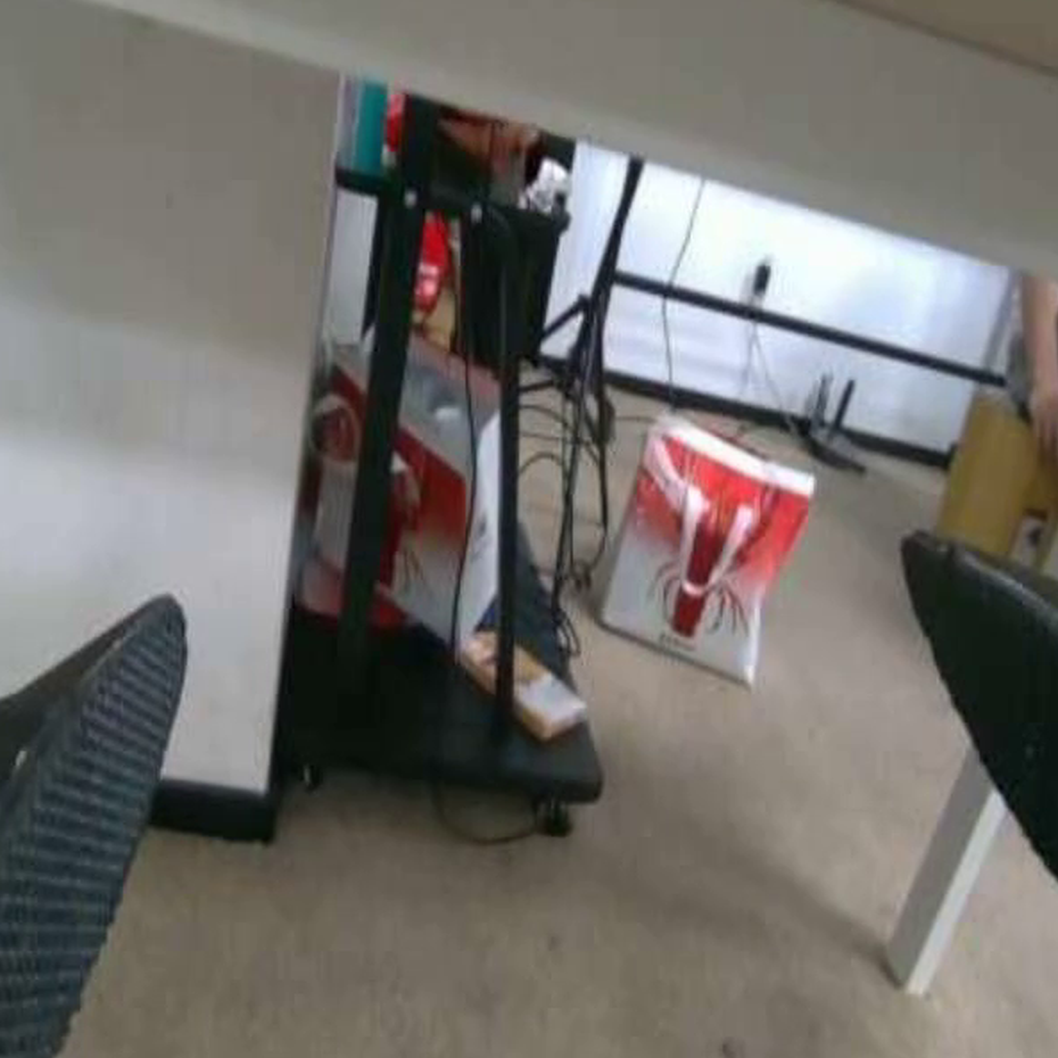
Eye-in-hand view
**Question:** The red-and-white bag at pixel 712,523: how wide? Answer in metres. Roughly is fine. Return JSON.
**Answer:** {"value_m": 0.27}

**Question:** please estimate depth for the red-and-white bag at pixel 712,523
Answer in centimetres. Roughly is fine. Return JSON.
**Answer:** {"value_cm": 146}

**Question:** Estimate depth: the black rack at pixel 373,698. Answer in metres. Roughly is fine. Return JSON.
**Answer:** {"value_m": 1.09}

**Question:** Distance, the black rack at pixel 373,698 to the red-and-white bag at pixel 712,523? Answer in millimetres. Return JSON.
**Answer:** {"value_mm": 666}

